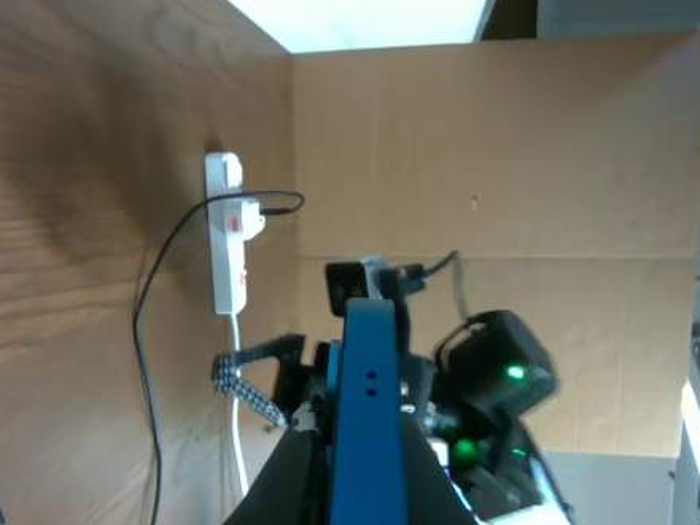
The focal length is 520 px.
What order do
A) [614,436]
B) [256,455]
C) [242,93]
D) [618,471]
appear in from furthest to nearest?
[618,471]
[614,436]
[256,455]
[242,93]

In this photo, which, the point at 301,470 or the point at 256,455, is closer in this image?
the point at 301,470

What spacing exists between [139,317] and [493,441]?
13.29 inches

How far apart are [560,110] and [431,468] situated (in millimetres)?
990

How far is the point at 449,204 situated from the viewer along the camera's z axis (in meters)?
1.006

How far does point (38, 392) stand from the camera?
1.210 ft

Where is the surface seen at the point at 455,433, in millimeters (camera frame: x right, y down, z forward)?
(84, 135, 409)

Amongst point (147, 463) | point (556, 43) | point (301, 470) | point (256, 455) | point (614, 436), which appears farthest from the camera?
point (614, 436)

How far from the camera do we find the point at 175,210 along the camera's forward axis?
566mm

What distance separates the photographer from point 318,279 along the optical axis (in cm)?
108.4

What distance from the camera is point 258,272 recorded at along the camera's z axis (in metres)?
0.845

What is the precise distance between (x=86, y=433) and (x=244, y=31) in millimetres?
598

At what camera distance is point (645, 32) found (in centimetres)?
88.4

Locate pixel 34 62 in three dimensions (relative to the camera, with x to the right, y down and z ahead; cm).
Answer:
(-22.1, -14.0, 36.1)

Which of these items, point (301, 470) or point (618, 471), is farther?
point (618, 471)

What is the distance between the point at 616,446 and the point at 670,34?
0.789m

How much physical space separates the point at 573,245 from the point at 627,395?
1.061ft

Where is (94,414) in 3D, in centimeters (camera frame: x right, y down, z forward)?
(-21.1, 12.6, 43.2)

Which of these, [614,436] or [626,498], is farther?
[626,498]

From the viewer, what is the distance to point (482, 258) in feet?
3.325

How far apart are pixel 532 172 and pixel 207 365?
67.8 cm

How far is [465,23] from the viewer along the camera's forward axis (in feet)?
2.727

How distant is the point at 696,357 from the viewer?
3.206 metres
